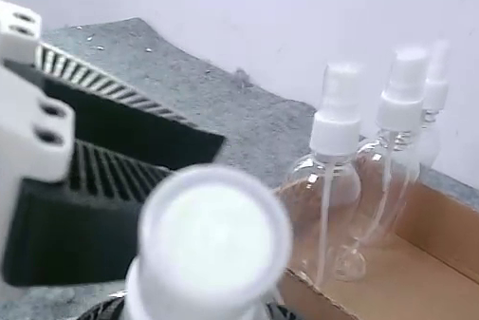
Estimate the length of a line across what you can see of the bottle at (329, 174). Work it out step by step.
True span ≈ 3.5 cm
Edge pixels: (296, 163), (359, 184)
Span in the image = √((359 - 296)² + (184 - 163)²) = 66 px
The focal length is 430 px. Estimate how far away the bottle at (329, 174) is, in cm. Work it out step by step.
Distance from the camera = focal length × true span / span in the image = 430 × 3.5 / 66 = 22.8 cm
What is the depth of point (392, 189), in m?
0.266
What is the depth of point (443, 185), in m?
0.426
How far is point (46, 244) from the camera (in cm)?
8.6
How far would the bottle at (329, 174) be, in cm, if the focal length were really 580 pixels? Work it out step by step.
Distance from the camera = focal length × true span / span in the image = 580 × 3.5 / 66 = 30.8 cm
